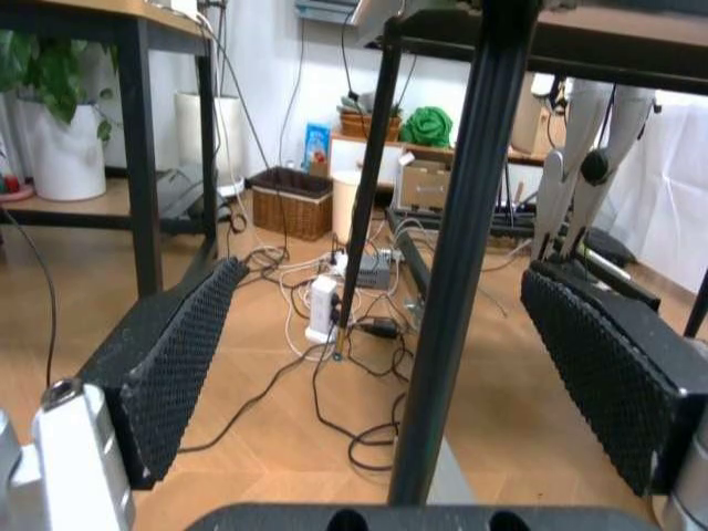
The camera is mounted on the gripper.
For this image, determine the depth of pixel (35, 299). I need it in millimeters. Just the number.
1284

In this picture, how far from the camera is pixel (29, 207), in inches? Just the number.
74.9

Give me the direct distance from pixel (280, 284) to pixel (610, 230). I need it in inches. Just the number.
84.4

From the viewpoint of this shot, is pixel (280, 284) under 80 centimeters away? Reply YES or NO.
NO

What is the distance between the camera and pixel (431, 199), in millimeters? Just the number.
2242

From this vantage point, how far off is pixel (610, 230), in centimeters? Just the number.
231.3

